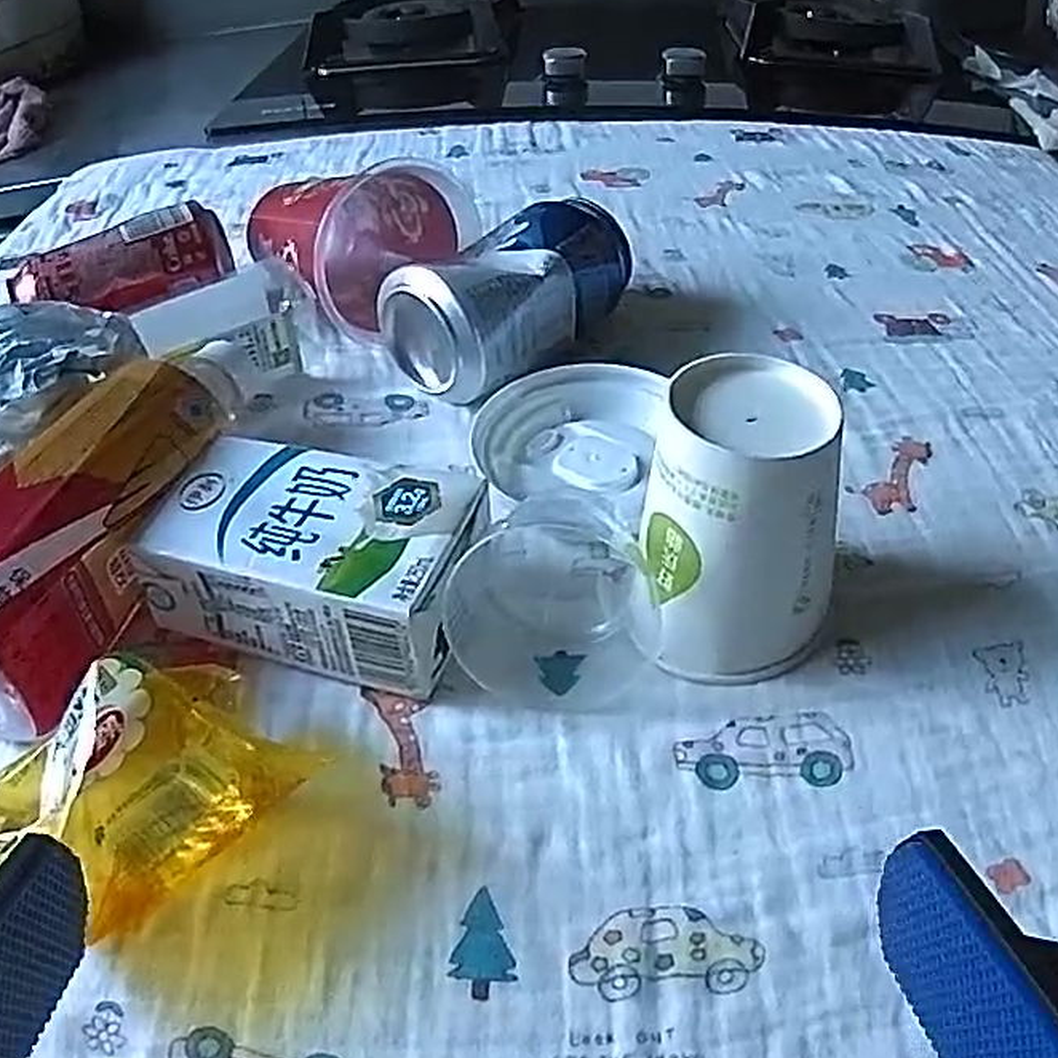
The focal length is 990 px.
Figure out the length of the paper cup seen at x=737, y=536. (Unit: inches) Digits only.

4.0

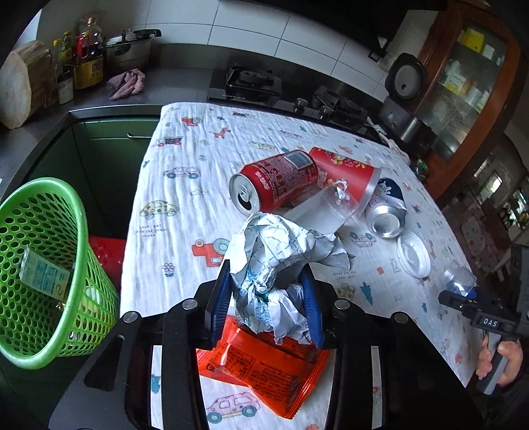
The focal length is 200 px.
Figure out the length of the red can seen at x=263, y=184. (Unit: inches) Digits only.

4.7

